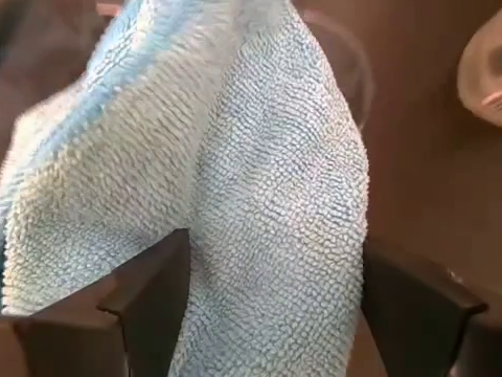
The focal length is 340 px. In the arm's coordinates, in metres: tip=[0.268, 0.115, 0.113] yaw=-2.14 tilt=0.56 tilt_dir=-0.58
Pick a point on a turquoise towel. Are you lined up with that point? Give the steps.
Turquoise towel: at (248, 179)
Where the gripper would land: (271, 251)
Error right in the picture ≈ -0.008 m
Error up in the picture ≈ 0.022 m
Picture right, in the arm's axes = (cos(yaw), sin(yaw)) = (cos(-2.14), sin(-2.14)) = (-0.539, -0.842)
Picture up, in the arm's axes = (-sin(yaw), cos(yaw)) = (0.842, -0.539)
Move = error right × picture right + error up × picture up = -0.008 × (-0.539, -0.842) + 0.022 × (0.842, -0.539) = (0.023, -0.005) m
New position = tip + move = (0.268, 0.115) + (0.023, -0.005) = (0.291, 0.110) m
Distance to move = √(0.023² + (-0.005)²) = 0.024 m
Lined up (within 0.02 m)? 0.024 ≥ 0.02, so no
